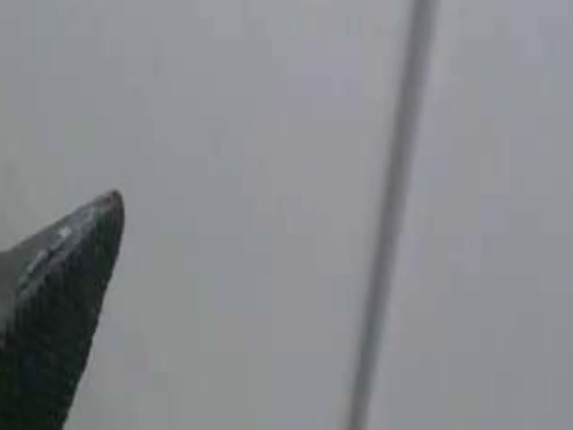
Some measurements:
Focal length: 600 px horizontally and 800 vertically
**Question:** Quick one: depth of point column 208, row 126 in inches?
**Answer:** 20.5

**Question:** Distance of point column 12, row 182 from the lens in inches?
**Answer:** 23.5

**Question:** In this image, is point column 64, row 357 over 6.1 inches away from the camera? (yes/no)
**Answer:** no

